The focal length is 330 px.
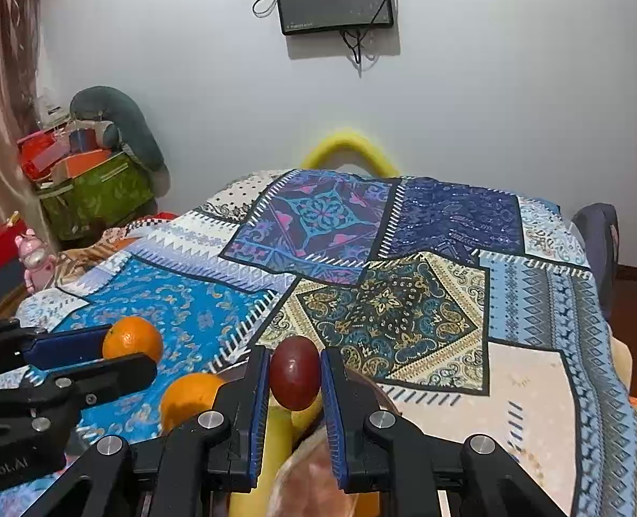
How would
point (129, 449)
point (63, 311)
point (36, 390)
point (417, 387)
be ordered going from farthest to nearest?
point (63, 311) → point (417, 387) → point (36, 390) → point (129, 449)

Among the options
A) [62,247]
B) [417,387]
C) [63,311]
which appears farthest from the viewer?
[62,247]

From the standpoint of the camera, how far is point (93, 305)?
34.5cm

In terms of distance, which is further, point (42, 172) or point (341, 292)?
point (42, 172)

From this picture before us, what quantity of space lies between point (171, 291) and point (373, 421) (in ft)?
1.249

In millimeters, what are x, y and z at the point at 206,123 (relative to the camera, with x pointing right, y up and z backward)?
(-477, 598, -1304)

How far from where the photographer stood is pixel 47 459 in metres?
0.059

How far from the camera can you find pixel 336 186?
0.554 metres

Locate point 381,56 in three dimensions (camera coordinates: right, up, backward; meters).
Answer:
(0.237, 0.718, -1.003)

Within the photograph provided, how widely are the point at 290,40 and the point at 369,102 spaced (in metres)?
0.379

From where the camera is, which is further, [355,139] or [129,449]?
[355,139]

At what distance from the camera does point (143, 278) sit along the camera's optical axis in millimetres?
423

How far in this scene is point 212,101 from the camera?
1.238 m

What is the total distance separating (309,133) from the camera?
4.062 feet

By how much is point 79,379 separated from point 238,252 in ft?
1.165

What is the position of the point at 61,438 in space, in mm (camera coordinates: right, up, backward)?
(-79, -55, -67)

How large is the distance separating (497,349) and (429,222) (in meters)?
0.222

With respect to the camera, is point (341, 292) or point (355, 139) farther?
point (355, 139)

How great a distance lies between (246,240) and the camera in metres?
0.464

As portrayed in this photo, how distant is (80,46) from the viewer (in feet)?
3.746

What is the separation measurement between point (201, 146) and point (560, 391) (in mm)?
1506

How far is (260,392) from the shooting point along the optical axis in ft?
0.293

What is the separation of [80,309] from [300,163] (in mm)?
1105
